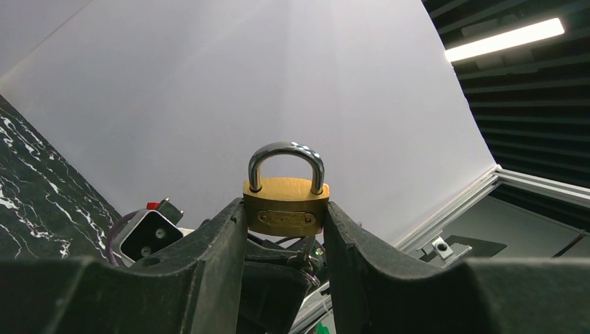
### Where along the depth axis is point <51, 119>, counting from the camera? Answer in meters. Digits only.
0.752

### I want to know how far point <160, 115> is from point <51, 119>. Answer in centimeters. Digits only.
26.9

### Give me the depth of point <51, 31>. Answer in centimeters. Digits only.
71.4

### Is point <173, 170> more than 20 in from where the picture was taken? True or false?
True.

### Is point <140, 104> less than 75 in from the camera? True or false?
True.

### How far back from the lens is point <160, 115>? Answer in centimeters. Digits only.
77.4

